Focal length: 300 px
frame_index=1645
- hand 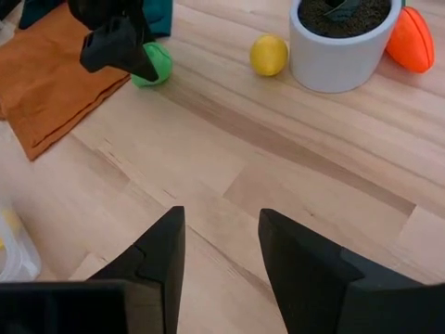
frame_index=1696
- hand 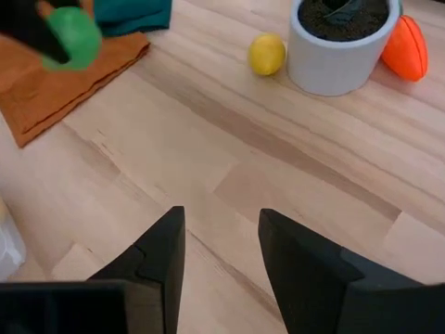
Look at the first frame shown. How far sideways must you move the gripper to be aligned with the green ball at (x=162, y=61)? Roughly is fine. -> left 4 cm
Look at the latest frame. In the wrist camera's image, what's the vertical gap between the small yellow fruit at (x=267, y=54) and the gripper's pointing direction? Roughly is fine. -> up 6 cm
